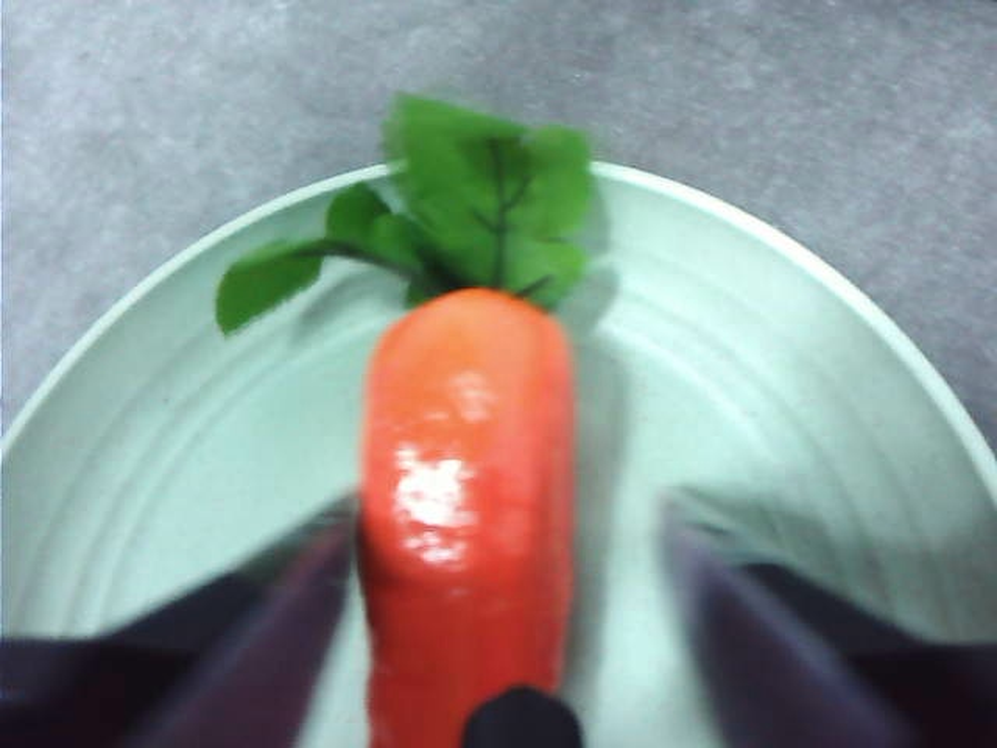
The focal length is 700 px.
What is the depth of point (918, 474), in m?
0.130
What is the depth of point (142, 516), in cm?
16.4
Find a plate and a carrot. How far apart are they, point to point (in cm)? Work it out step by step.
Plate: at (745, 382), depth ≈ 14.7 cm
Carrot: at (465, 510), depth ≈ 11.0 cm
Gap across the image ≈ 5.9 cm
Depth gap = 14.7 - 11.0 = 3.7 cm
Distance = √(gap across the image² + depth gap²) = √(5.9² + 3.7²) = 7.0 cm
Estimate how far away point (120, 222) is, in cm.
20.2
